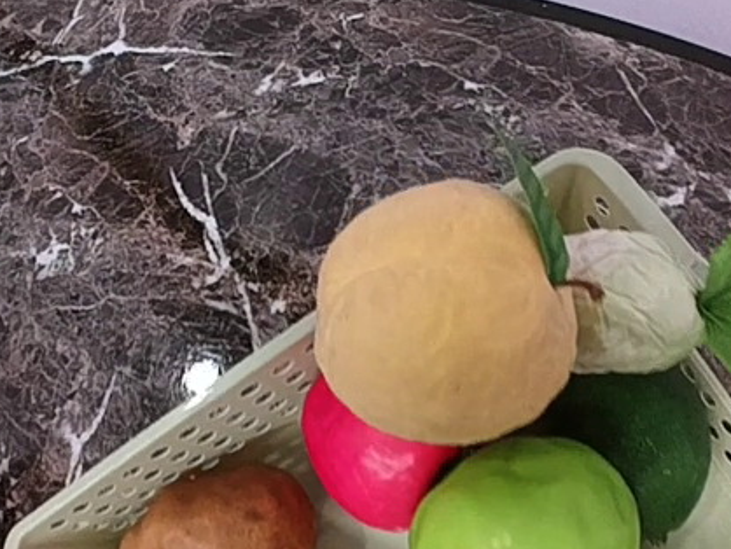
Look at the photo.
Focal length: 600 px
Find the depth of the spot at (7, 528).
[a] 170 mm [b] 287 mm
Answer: b
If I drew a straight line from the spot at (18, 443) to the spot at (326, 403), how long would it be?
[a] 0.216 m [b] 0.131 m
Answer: a
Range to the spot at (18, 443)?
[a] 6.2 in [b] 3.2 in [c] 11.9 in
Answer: c
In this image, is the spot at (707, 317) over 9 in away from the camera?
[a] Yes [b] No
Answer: b
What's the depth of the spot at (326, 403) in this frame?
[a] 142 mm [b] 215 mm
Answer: b
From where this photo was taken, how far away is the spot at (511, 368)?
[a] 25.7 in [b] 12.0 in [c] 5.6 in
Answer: c
